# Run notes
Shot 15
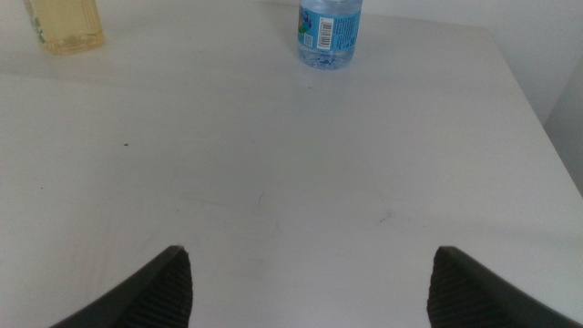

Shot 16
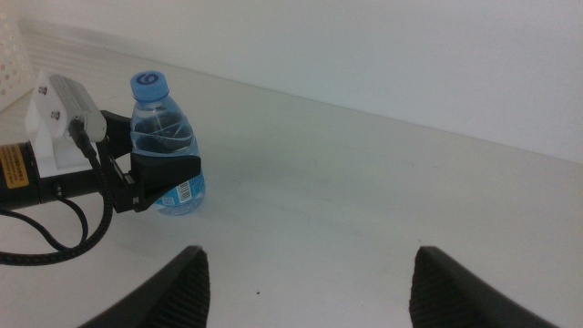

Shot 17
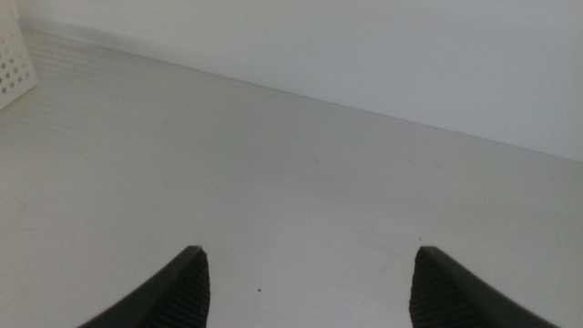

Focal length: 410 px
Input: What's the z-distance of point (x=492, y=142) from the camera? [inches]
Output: 23.3
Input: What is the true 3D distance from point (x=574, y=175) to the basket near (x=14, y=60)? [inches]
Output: 31.5
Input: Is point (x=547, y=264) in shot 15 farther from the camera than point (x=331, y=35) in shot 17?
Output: no
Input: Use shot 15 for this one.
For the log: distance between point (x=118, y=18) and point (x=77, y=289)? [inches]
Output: 15.4
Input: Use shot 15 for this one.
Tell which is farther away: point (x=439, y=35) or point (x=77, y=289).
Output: point (x=439, y=35)
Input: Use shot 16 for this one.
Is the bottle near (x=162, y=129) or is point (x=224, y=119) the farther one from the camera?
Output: point (x=224, y=119)
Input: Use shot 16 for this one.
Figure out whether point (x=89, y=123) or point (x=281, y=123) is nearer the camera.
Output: point (x=89, y=123)
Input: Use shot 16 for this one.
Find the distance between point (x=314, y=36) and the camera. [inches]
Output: 23.3
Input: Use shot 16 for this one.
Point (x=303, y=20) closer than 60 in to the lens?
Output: yes
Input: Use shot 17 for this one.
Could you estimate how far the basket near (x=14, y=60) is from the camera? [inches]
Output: 23.8
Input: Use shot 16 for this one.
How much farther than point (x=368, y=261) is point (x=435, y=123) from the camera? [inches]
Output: 6.9
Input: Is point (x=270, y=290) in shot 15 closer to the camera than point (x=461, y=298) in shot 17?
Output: no
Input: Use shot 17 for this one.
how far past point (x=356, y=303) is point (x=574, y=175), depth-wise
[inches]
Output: 5.5
